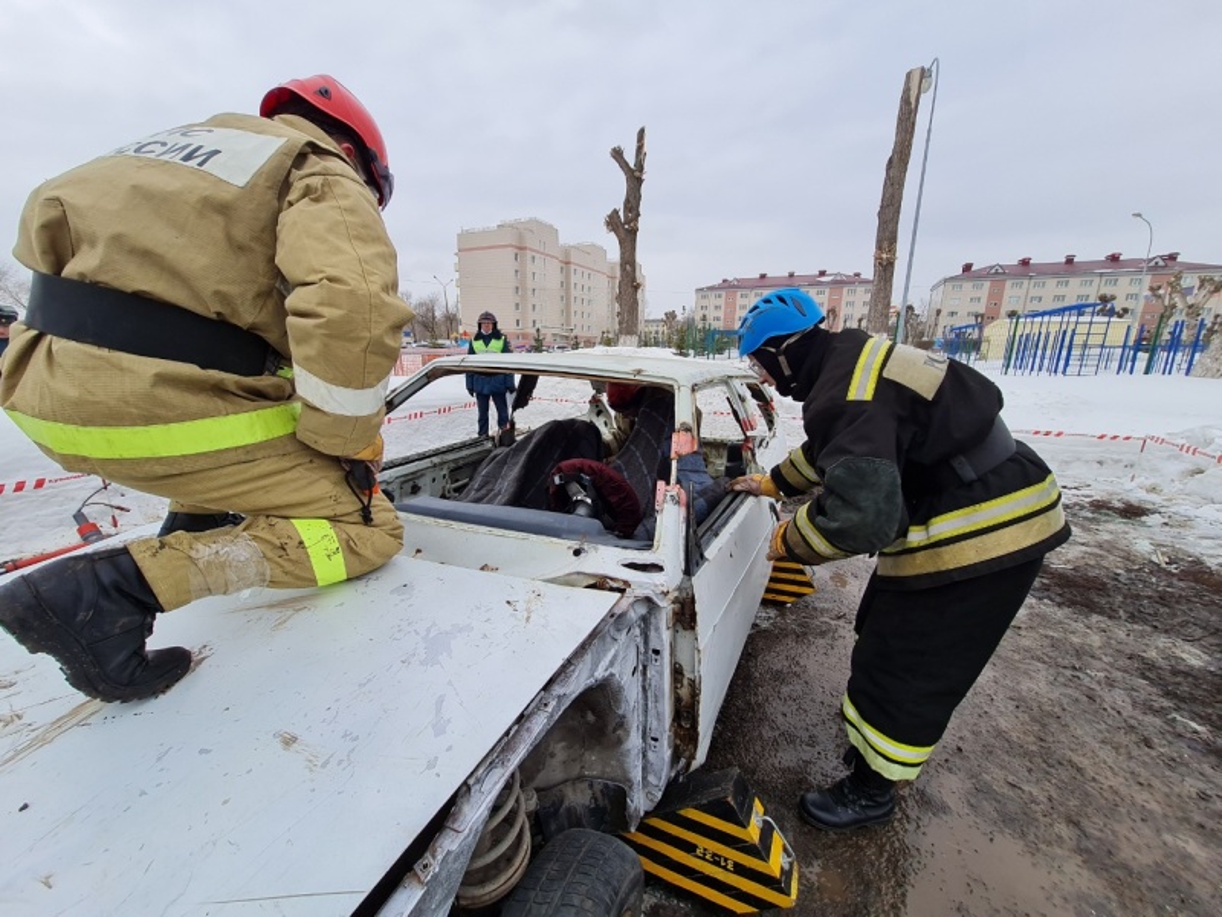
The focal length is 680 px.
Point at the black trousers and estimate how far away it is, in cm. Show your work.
Position in the image: (923, 661)
Edge pixels: (857, 749), (1036, 558)
Size in pixels = sqrt((1036 - 857)^2 + (749 - 558)^2) = 262 px
Real size: about 63.9 cm
Depth = focal length * real size / size in pixels = 680 * 63.9 / 262 = 165.8 cm
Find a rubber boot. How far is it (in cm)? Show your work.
Position in the image: (851, 801)
Edge pixels: (802, 815), (894, 787)
Size in pixels = sqrt((894 - 802)^2 + (815 - 787)^2) = 96 px
Real size: about 24.9 cm
Depth = focal length * real size / size in pixels = 680 * 24.9 / 96 = 176.4 cm
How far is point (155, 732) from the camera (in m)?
1.04
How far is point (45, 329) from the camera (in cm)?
115.9
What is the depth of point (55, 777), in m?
0.97
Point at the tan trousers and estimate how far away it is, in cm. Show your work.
Position in the image: (271, 531)
Edge pixels: (130, 543), (399, 521)
Size in pixels = sqrt((399 - 130)^2 + (543 - 521)^2) = 270 px
Real size: about 50.1 cm
Depth = focal length * real size / size in pixels = 680 * 50.1 / 270 = 126.2 cm
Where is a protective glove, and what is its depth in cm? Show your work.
Position in the image: (364, 476)
Edge pixels: (362, 520), (379, 433)
Size in pixels = sqrt((379 - 362)^2 + (520 - 433)^2) = 89 px
Real size: about 17.9 cm
Depth = focal length * real size / size in pixels = 680 * 17.9 / 89 = 136.8 cm
